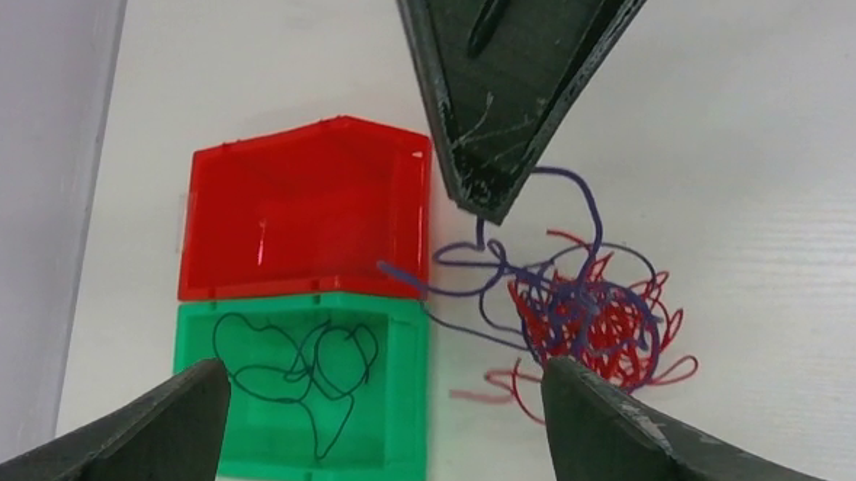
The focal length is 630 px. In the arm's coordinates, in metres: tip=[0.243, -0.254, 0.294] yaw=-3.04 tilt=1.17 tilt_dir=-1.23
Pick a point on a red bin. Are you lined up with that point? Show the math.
Red bin: at (288, 218)
Where the gripper would land if lowered vertically: (607, 407)
Offset right in the image ≈ -0.245 m
Offset up in the image ≈ 0.164 m
Image right, in the arm's axes = (cos(yaw), sin(yaw)) = (cos(-3.04), sin(-3.04)) = (-0.995, -0.101)
Image up, in the arm's axes = (-sin(yaw), cos(yaw)) = (0.101, -0.995)
Move = offset right × image right + offset up × image up = -0.245 × (-0.995, -0.101) + 0.164 × (0.101, -0.995) = (0.260, -0.138) m
New position = tip + move = (0.243, -0.254) + (0.260, -0.138) = (0.503, -0.392) m
Length of the move = √(0.260² + (-0.138)²) = 0.294 m
Lined up (within 0.02 m)? 0.294 ≥ 0.02, so no
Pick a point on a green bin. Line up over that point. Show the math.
Green bin: at (401, 378)
Where the gripper would land if lowered vertically: (607, 407)
Offset right in the image ≈ -0.120 m
Offset up in the image ≈ 0.021 m
Image right, in the arm's axes = (cos(yaw), sin(yaw)) = (cos(-3.04), sin(-3.04)) = (-0.995, -0.101)
Image up, in the arm's axes = (-sin(yaw), cos(yaw)) = (0.101, -0.995)
Move = offset right × image right + offset up × image up = -0.120 × (-0.995, -0.101) + 0.021 × (0.101, -0.995) = (0.122, -0.009) m
New position = tip + move = (0.243, -0.254) + (0.122, -0.009) = (0.365, -0.263) m
Length of the move = √(0.122² + (-0.009)²) = 0.122 m
Lined up to begin with (within 0.02 m)? 0.122 ≥ 0.02, so no
